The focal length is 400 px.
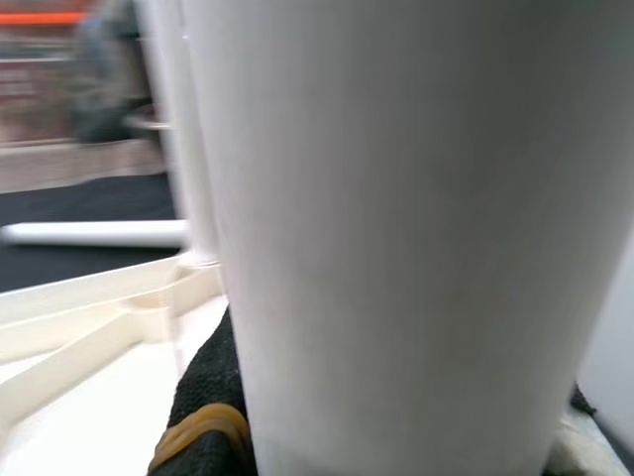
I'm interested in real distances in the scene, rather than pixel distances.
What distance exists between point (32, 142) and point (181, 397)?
1.094 metres

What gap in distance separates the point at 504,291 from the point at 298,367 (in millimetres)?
29

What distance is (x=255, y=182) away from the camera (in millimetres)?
49

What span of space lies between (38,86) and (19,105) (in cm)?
6.3

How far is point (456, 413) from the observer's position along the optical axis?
56mm

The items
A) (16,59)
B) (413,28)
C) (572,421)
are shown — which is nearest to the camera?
(413,28)

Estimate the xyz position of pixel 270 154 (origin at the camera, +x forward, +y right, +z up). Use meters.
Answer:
(0.047, -0.005, 0.009)

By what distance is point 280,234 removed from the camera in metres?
0.050

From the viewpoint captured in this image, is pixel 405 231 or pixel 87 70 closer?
pixel 405 231

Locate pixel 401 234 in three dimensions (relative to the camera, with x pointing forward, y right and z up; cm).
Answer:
(4.5, 1.0, 0.0)

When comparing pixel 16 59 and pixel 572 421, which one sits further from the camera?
pixel 16 59

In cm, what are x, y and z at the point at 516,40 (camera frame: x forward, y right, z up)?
(3.7, 1.8, 1.8)

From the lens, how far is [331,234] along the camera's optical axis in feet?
0.155

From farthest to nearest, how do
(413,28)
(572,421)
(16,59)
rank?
(16,59) > (572,421) > (413,28)

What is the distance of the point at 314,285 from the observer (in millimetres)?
50

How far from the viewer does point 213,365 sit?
7.1cm

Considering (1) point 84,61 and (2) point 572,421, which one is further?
(1) point 84,61

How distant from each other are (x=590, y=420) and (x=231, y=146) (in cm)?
7.1

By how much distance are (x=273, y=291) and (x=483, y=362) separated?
2.9cm

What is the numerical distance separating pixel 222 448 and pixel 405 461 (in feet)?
0.096

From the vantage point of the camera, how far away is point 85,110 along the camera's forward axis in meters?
0.903

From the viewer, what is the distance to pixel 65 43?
86.5 centimetres

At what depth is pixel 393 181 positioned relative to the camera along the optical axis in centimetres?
4.3
